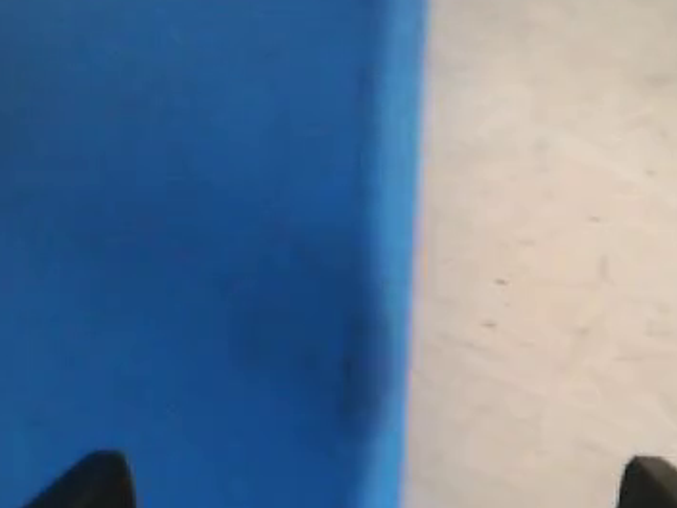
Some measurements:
- I need to know which of the surface at x=185, y=52 and the surface at x=618, y=112 is farther from the camera. Reply in plain English.
- I think the surface at x=185, y=52.
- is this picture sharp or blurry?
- it's pretty blurry, with soft edges and little fine detail.
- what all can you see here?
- a big flat blue thing, a pale beige surface with dark marks, and two dark gripper tips at the bottom.
- Along the viewing direction, how far away is the point near x=75, y=137? Roughly is fine. Reply in plain English.
- I'd say 20 centimeters.
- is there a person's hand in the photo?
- no, no hand in view
- Checking: how far is the surface at x=591, y=117 from my camera right now? Roughly is fine. Reply in plain English.
- Roughly 16 centimeters.
